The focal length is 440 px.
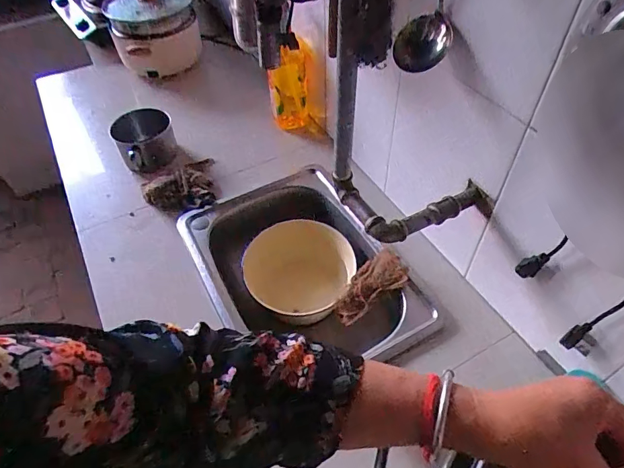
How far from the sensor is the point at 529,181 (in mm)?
582

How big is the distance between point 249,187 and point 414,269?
16.43 inches

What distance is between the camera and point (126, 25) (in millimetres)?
1103

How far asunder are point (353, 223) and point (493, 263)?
0.959 feet

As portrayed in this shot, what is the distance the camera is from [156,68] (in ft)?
4.130

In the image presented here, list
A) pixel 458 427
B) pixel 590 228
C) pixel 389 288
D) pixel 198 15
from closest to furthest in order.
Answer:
pixel 458 427 < pixel 590 228 < pixel 389 288 < pixel 198 15

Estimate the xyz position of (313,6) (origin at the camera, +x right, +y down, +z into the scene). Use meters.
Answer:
(0.003, -0.443, 0.851)

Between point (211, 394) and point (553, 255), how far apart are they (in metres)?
0.503

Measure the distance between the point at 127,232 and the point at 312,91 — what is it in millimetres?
557

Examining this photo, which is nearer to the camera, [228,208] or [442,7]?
[442,7]

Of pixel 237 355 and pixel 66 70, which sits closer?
pixel 237 355

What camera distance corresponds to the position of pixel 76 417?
0.250 m

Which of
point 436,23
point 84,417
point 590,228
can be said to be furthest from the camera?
point 436,23

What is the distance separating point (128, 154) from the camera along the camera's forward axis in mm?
952

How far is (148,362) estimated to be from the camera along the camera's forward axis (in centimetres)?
28.9

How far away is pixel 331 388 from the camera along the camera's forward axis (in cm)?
30.8

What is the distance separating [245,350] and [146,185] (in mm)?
722

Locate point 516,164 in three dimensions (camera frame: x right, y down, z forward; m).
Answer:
(0.272, -0.093, 0.581)

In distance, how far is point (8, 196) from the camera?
1792 millimetres

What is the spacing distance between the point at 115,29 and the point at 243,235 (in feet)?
2.259

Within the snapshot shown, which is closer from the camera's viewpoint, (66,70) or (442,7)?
(442,7)

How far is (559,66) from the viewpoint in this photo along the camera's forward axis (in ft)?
1.539

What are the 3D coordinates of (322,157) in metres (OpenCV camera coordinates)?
(0.024, -0.172, 0.987)
